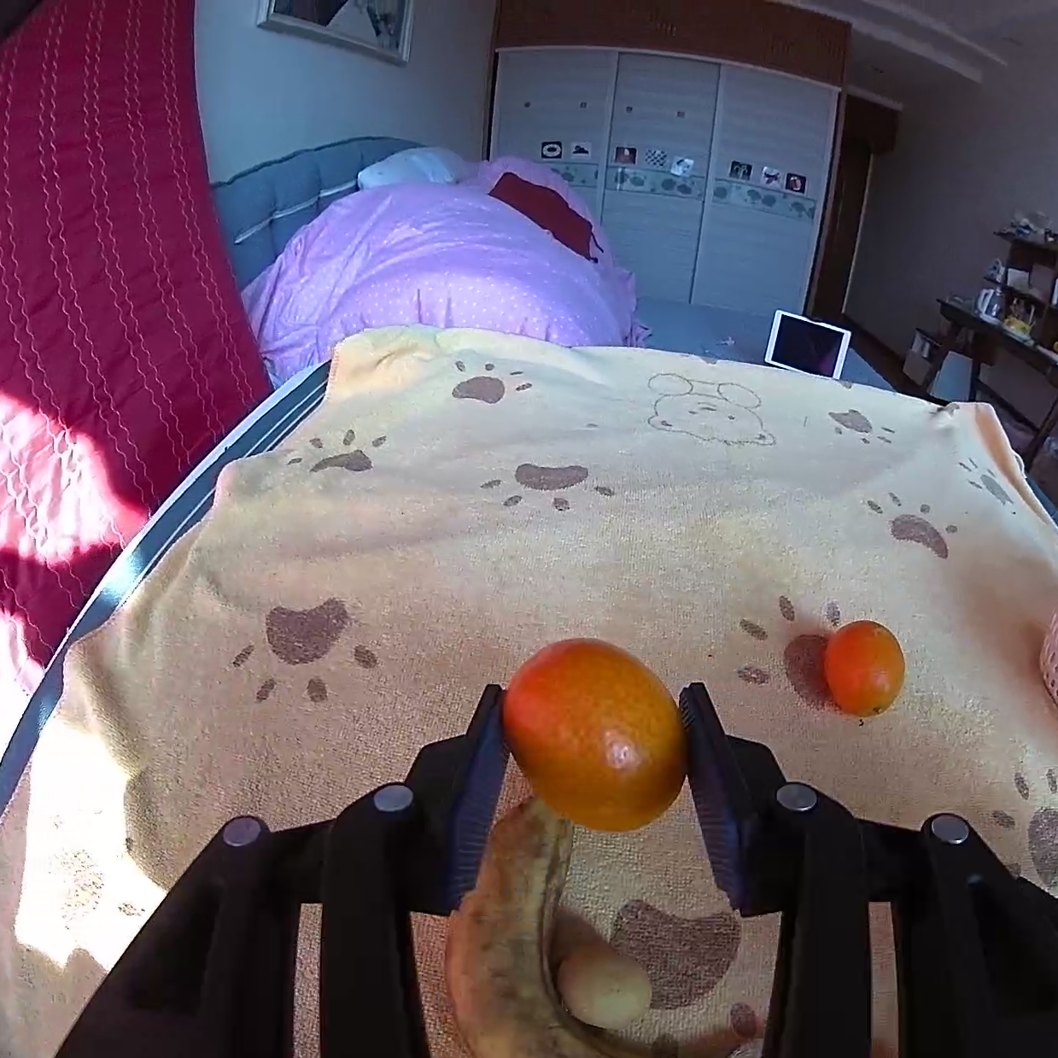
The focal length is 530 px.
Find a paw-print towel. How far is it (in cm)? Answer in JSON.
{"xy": [478, 499], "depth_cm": 28.3}
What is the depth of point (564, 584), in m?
0.243
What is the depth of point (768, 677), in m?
0.218
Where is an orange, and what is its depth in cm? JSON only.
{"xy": [592, 726], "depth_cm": 9.7}
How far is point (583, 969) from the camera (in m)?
0.112
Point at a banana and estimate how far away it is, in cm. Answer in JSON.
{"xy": [493, 923], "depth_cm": 11.6}
